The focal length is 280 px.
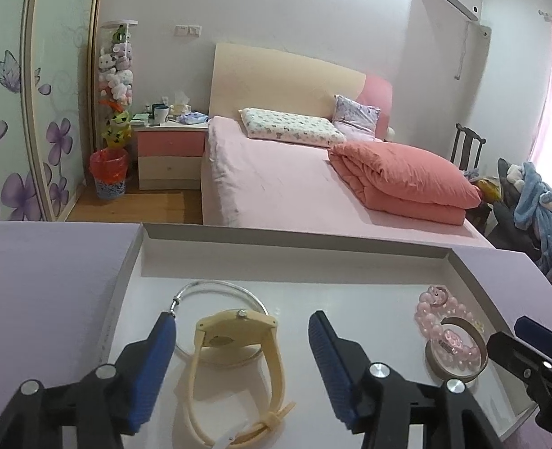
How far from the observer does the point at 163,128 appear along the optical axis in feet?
5.068

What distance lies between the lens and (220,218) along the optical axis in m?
0.960

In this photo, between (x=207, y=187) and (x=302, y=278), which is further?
(x=207, y=187)

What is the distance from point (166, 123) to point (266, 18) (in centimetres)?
106.2

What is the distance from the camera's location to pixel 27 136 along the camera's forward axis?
83.6 cm

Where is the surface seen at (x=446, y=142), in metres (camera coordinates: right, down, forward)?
(1.872, -0.913, 2.504)

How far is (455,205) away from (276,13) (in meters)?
1.707

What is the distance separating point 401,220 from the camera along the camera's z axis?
3.688 ft

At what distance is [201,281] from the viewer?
0.204 metres

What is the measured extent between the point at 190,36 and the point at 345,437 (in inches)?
83.17

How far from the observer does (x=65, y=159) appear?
1.275 metres

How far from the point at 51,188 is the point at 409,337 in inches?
64.31

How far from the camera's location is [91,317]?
6.00 inches

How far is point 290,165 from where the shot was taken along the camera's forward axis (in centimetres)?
134.3

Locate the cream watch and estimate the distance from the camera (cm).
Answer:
(237, 374), 14.7 cm

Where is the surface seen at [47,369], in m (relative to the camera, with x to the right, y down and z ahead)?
(-0.140, 0.088, 0.109)

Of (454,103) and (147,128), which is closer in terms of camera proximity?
(147,128)

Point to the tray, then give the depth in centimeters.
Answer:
(289,244), 23.4 centimeters

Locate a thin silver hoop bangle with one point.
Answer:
(219, 289)

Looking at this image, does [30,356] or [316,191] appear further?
[316,191]
